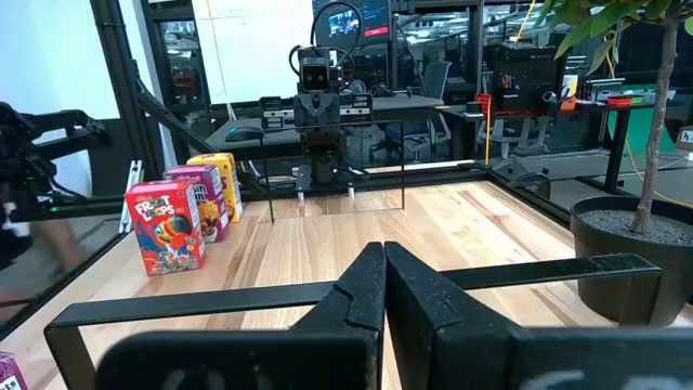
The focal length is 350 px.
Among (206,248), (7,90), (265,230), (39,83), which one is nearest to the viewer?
(206,248)

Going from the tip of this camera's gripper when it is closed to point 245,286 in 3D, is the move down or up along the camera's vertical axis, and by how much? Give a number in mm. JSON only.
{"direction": "down", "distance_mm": 97}

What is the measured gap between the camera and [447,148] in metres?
3.579

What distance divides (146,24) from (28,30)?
1381 mm

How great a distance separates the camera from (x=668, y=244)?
292 millimetres

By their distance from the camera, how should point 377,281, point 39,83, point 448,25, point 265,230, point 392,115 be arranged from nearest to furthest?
1. point 377,281
2. point 265,230
3. point 392,115
4. point 39,83
5. point 448,25

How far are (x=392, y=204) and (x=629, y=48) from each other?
408.0 cm

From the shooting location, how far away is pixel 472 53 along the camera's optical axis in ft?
12.830

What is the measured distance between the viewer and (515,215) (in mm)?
615

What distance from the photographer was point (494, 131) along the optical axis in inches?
136.50

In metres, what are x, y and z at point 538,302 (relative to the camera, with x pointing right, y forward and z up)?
(0.204, 0.384, -0.117)

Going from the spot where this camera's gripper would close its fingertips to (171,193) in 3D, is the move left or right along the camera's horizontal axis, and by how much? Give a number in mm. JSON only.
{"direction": "left", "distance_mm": 250}

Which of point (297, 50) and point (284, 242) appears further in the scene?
point (297, 50)

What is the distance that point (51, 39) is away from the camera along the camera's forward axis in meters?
2.482

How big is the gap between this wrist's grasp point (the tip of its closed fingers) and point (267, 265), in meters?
0.322

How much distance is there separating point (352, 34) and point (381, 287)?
1419 mm

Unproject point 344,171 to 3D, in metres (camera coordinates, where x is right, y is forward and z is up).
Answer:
(-0.018, 0.799, 0.057)

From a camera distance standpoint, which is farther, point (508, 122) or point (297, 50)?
point (508, 122)

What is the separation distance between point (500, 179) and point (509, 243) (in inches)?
11.23

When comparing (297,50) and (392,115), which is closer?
(297,50)

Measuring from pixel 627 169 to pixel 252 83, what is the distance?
12.662 ft

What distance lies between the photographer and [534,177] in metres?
0.708

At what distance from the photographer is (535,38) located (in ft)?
7.957

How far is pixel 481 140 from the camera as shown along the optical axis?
3507mm

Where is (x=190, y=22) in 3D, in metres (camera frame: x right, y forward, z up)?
(-1.656, 3.537, 1.772)

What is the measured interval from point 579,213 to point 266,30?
3.628m

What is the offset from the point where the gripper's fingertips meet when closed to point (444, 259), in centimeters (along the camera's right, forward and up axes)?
(11.6, 37.7, -6.8)
